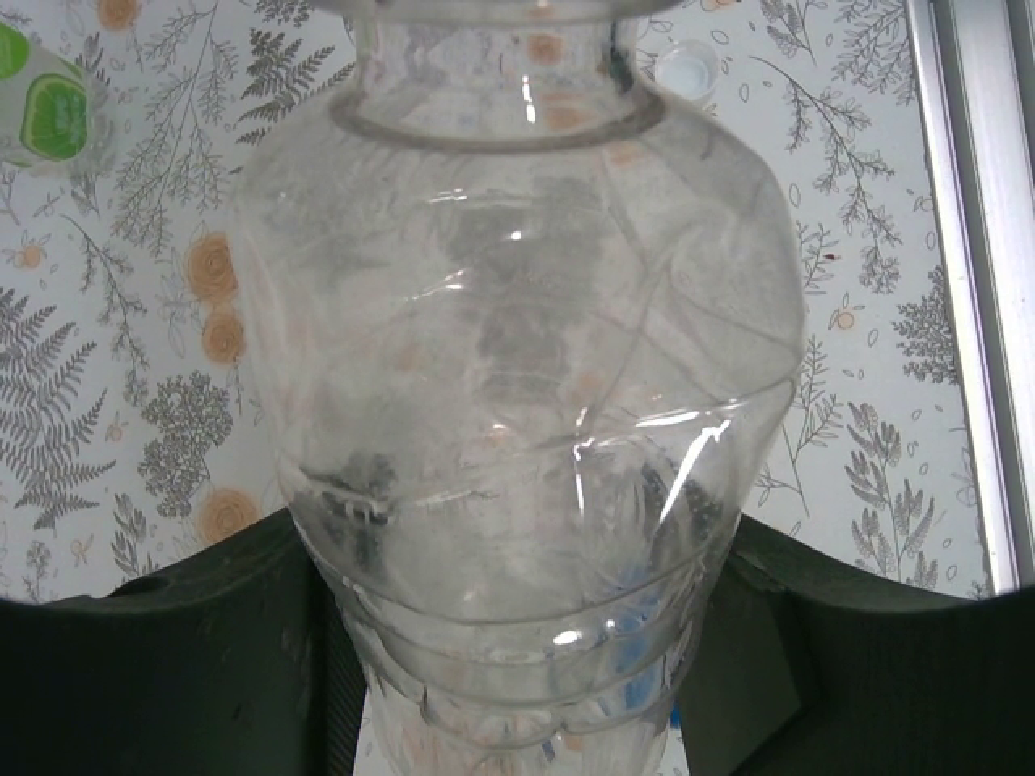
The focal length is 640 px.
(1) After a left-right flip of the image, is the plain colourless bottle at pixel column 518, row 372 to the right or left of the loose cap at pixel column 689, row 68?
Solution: right
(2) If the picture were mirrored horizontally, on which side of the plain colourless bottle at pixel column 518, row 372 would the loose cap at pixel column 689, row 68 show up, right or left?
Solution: left
